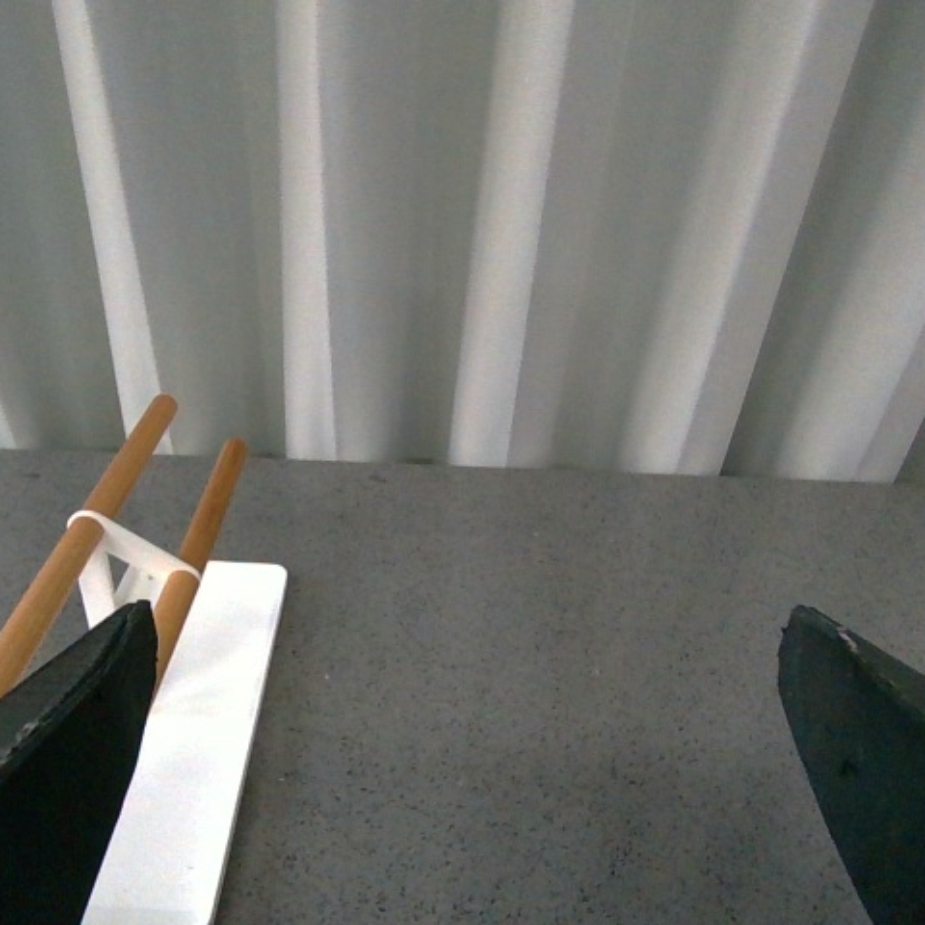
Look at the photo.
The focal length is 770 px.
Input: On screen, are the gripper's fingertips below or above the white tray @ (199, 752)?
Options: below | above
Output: above
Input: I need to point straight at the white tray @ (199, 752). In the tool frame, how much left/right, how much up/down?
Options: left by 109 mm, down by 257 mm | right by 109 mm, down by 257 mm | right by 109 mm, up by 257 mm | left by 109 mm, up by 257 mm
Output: left by 109 mm, down by 257 mm
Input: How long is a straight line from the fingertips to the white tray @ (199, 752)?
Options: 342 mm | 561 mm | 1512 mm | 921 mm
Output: 342 mm
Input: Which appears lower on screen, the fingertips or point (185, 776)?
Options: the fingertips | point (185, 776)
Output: point (185, 776)
